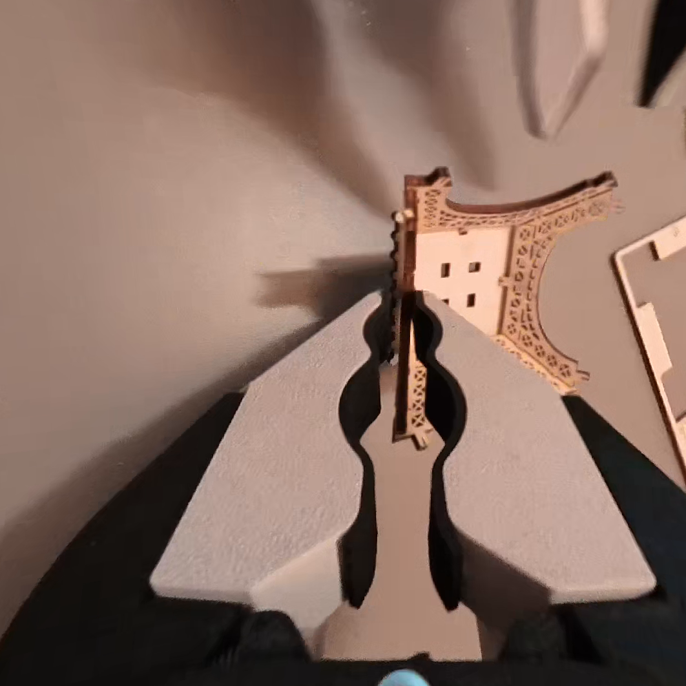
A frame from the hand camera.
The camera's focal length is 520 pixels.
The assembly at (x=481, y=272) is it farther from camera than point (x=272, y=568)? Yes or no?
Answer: Yes.
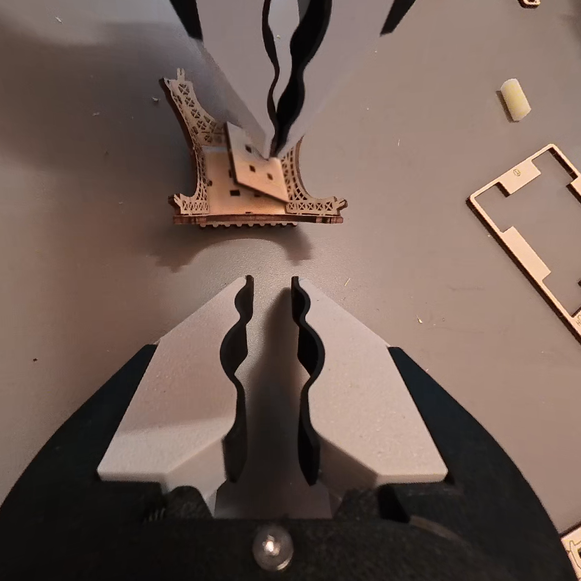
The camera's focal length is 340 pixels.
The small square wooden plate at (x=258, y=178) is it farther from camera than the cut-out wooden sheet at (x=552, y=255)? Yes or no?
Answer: No.
